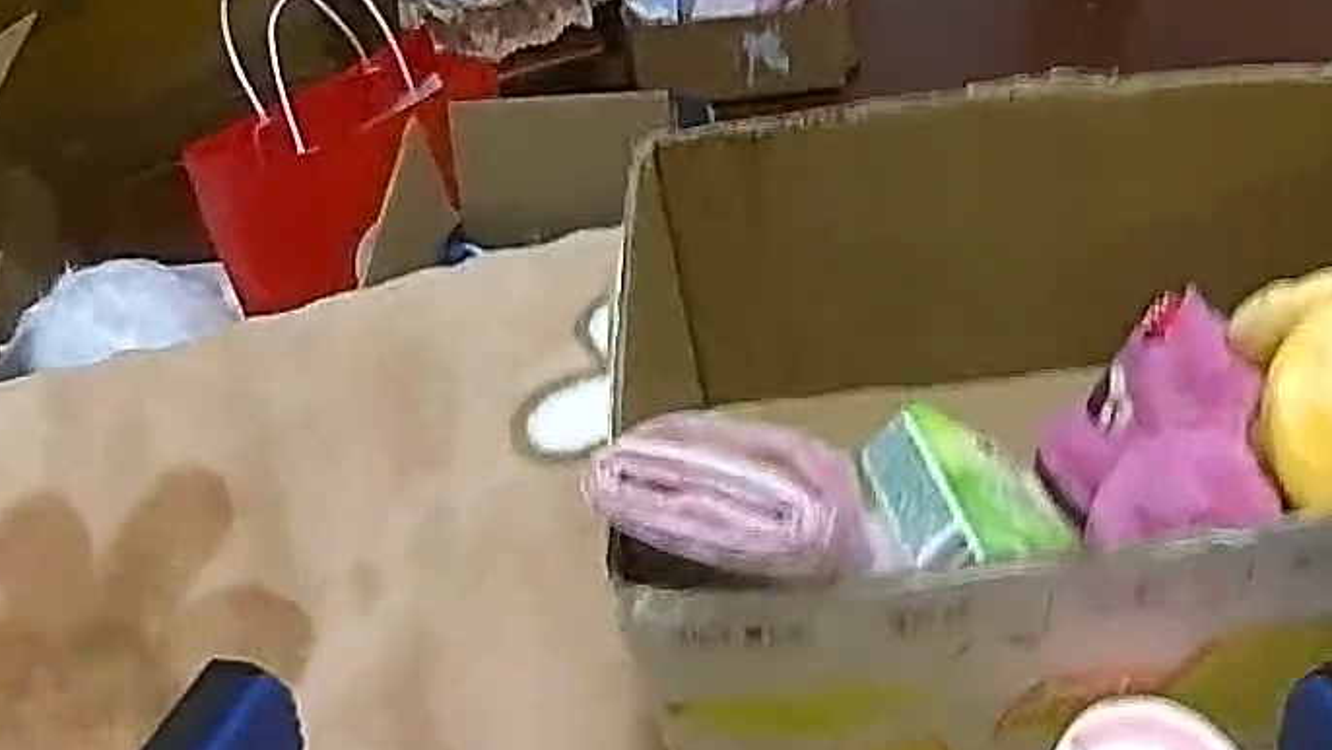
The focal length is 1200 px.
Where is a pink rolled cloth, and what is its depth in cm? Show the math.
Location: (723, 498)
Edge pixels: (587, 473), (872, 525)
Span in the image = sqrt((872 - 587)**2 + (525 - 473)**2) = 290 px
Actual span ~ 4.9 cm
Depth = focal length * actual span / span in the image = 1200 * 4.9 / 290 = 20.3 cm
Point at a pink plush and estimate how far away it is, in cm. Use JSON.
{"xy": [1150, 424], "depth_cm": 31.8}
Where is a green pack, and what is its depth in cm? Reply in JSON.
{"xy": [965, 498], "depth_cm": 28.2}
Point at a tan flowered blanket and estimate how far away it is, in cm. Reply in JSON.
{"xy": [344, 541], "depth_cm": 35.0}
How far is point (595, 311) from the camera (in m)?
0.424
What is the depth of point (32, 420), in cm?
38.7
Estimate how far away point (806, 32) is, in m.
1.245
